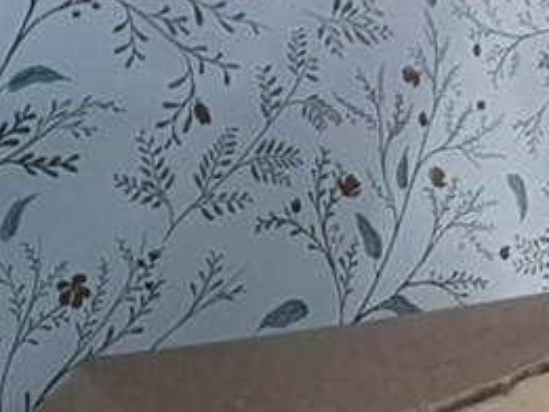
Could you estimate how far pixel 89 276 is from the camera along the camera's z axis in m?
0.29

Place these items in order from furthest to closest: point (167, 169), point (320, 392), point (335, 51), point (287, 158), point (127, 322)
point (335, 51)
point (287, 158)
point (167, 169)
point (127, 322)
point (320, 392)

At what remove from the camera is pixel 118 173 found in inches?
11.96

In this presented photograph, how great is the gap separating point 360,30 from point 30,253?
21.3 cm

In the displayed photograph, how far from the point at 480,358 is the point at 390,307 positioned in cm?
20.3

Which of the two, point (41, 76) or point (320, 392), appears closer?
point (320, 392)

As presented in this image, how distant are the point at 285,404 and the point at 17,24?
0.24 metres

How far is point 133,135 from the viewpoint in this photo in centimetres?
31.1

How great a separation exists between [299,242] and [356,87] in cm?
9.3

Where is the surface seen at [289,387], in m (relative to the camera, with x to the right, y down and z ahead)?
(0.003, 0.034, 0.133)

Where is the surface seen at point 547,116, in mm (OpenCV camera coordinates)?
(173, -56, 429)

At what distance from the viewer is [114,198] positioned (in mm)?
300

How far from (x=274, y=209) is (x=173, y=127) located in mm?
59

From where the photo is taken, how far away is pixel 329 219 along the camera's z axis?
34.1 cm

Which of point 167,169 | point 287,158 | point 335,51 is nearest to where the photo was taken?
point 167,169

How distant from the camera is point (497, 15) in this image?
1.430ft

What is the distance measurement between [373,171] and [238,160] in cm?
7.3

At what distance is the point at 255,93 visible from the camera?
0.34 meters

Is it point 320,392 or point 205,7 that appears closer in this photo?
point 320,392

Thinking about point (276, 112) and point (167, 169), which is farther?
point (276, 112)

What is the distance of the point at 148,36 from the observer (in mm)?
328

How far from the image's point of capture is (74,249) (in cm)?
28.7

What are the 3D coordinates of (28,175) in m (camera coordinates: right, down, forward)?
(-0.102, -0.013, 0.287)
